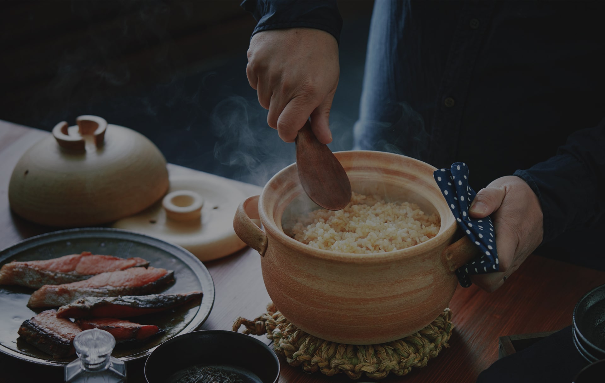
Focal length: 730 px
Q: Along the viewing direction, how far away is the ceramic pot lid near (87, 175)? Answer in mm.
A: 998 millimeters
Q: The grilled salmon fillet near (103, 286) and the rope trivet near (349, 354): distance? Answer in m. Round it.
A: 0.30 meters
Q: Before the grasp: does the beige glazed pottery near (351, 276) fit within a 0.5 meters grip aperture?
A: Yes
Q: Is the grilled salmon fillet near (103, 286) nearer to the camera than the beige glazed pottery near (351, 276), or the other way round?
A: The beige glazed pottery
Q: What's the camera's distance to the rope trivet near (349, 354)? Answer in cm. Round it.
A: 73 centimeters
